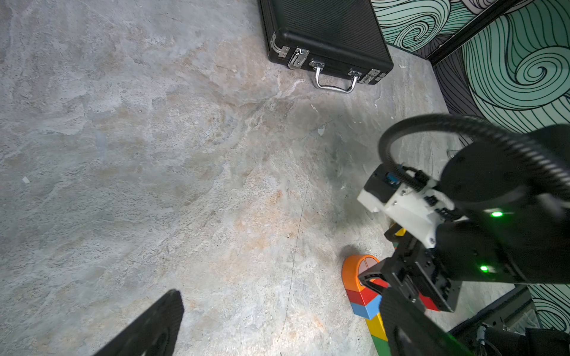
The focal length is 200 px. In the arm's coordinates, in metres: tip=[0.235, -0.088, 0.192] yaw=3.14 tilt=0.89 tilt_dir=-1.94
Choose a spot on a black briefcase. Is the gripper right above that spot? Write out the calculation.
Black briefcase: pixel (323, 36)
Where the gripper would land: (223, 272)
Gap right in the picture ≈ 0.140 m
Gap up in the picture ≈ 0.387 m
Picture right, in the arm's axes = (cos(yaw), sin(yaw)) = (cos(3.14), sin(3.14)) = (-1.000, 0.002)
Picture up, in the arm's axes = (-sin(yaw), cos(yaw)) = (-0.002, -1.000)
Move = gap right × picture right + gap up × picture up = 0.140 × (-1.000, 0.002) + 0.387 × (-0.002, -1.000) = (-0.141, -0.387) m
Goal = tip + move = (0.235, -0.088) + (-0.141, -0.387) = (0.094, -0.475) m
Length of the move = √((-0.141)² + (-0.387)²) = 0.412 m
Lined up (within 0.02 m)? 0.412 ≥ 0.02, so no
